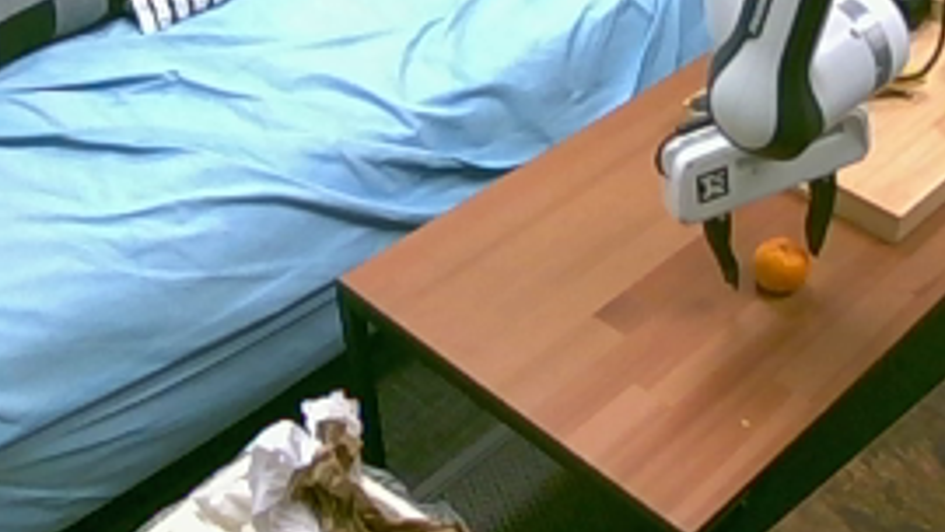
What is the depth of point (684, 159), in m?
1.19
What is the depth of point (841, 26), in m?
1.06
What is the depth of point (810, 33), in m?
0.98
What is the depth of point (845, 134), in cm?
124.7
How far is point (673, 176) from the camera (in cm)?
119.5
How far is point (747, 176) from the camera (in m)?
1.22
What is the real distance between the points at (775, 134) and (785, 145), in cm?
1.2
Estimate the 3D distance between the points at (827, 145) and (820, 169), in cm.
2.5
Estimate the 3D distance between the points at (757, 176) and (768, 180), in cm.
1.3
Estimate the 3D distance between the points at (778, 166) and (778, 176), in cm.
1.1
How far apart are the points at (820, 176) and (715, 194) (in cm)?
11.3
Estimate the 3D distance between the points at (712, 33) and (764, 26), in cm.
15.0
